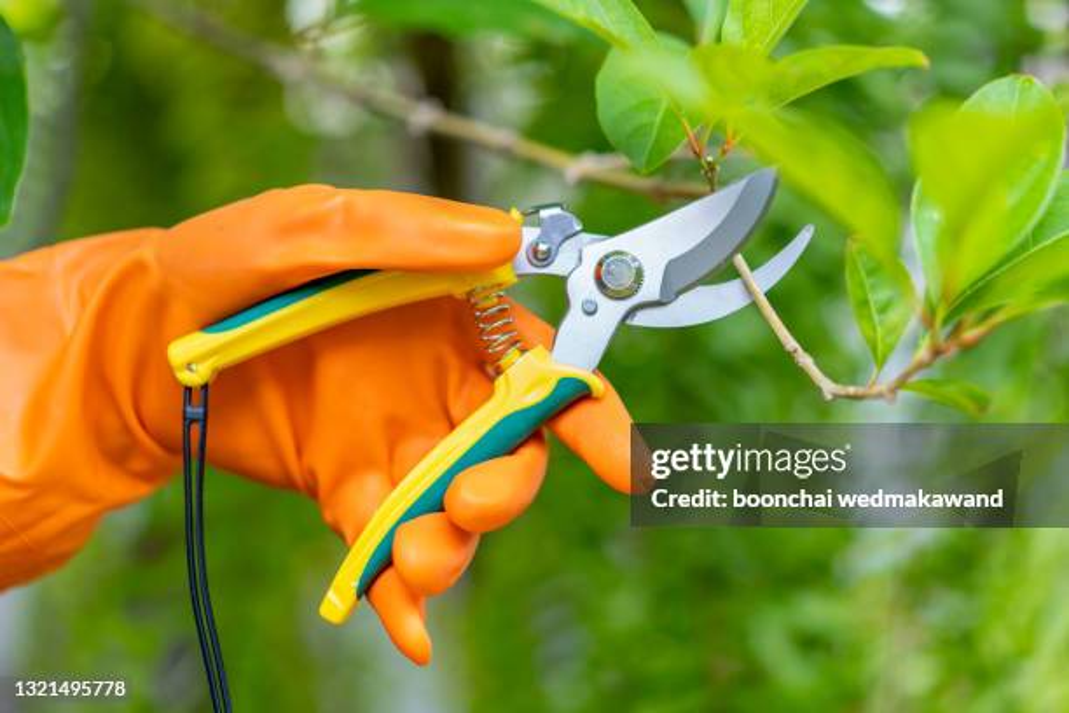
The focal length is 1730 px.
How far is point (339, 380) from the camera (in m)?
0.544
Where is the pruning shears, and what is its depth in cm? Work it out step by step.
Location: (524, 374)
Edges: (189, 385), (807, 228)
Size in pixels = sqrt((807 - 189)^2 + (385 - 228)^2) = 638 px
Actual size ≈ 18.5 cm
Distance = focal length * actual size / size in pixels = 1730 * 18.5 / 638 = 50.2 cm
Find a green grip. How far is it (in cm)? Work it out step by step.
Location: (470, 458)
Edges: (357, 581), (575, 378)
Size in pixels = sqrt((575 - 357)^2 + (581 - 378)^2) = 298 px
Actual size ≈ 8.7 cm
Distance = focal length * actual size / size in pixels = 1730 * 8.7 / 298 = 50.5 cm
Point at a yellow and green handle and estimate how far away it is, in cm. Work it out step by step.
Location: (315, 315)
Edges: (168, 357), (510, 266)
Size in pixels = sqrt((510 - 168)^2 + (357 - 266)^2) = 354 px
Actual size ≈ 10.3 cm
Distance = focal length * actual size / size in pixels = 1730 * 10.3 / 354 = 50.3 cm
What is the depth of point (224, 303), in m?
0.504
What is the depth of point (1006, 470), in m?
0.563
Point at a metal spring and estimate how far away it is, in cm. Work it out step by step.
Location: (495, 325)
Edges: (482, 287), (507, 367)
Size in pixels = sqrt((507 - 482)^2 + (367 - 287)^2) = 84 px
Actual size ≈ 2.5 cm
Distance = focal length * actual size / size in pixels = 1730 * 2.5 / 84 = 51.5 cm
